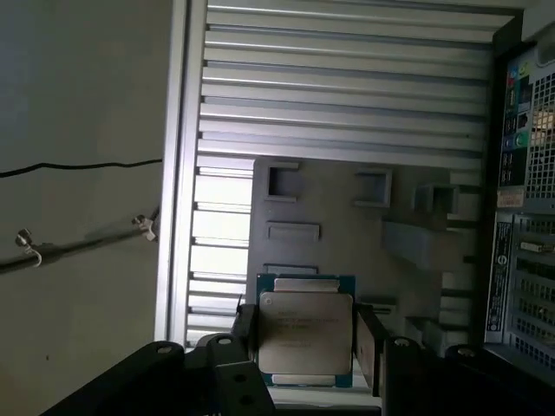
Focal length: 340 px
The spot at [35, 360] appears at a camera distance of 124.3 centimetres.
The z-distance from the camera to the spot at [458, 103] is 37.9 centimetres.
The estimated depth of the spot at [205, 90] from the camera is 38.0 centimetres.
